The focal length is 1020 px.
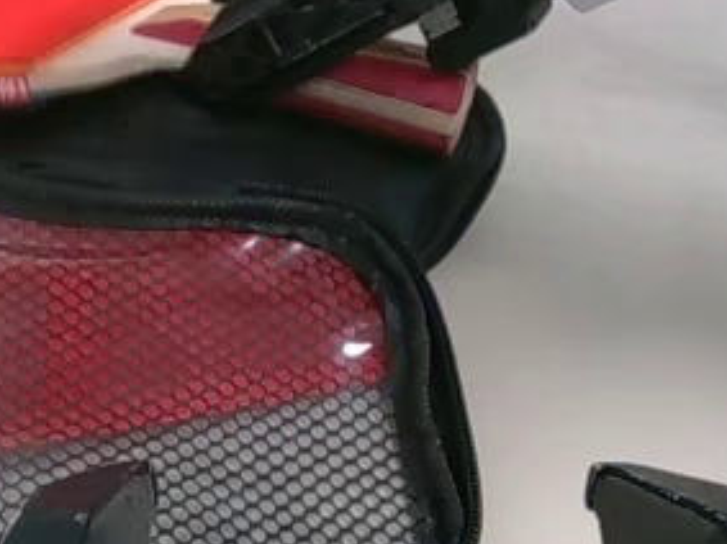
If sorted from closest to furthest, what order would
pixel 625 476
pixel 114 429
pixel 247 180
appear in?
pixel 625 476 → pixel 114 429 → pixel 247 180

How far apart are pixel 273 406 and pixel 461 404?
39 mm

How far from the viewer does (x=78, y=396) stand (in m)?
0.205

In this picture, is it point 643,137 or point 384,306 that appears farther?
point 643,137

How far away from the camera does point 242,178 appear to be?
0.272 metres

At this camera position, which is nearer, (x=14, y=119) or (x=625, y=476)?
(x=625, y=476)

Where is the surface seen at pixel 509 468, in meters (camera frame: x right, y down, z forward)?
(0.031, 0.041, 0.212)

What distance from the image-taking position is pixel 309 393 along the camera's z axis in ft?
0.710

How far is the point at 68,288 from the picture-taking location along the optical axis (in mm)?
226

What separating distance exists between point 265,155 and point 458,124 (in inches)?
2.08

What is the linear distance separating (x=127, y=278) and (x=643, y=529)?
0.525 feet

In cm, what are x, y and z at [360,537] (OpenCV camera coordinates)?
(0.0, 5.1, 19.2)

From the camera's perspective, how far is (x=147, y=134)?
0.282 m

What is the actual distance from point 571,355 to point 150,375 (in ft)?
0.321

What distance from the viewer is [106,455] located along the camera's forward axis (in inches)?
7.72

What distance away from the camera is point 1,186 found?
241 mm

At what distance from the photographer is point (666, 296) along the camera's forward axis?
26.2 cm

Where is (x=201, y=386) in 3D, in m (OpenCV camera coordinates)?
(-0.034, 0.024, 0.213)

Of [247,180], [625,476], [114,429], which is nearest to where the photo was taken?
[625,476]

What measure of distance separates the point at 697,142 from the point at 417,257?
112 millimetres

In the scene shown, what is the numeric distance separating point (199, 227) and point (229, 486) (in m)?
0.071

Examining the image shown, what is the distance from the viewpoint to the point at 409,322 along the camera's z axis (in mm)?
227
